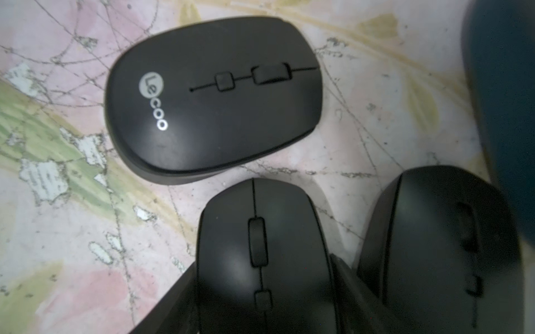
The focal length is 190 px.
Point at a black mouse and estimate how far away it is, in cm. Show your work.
Position in the image: (214, 96)
Endpoints: (108, 131), (317, 60)
Apparent span = √((317 - 108)² + (131 - 60)²) = 221 px
Actual span ≈ 8.8 cm
Depth = focal length · actual span / apparent span = 190 · 8.8 / 221 = 7.6 cm
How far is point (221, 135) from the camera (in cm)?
7.1
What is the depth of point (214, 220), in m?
0.082
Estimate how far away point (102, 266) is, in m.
0.100
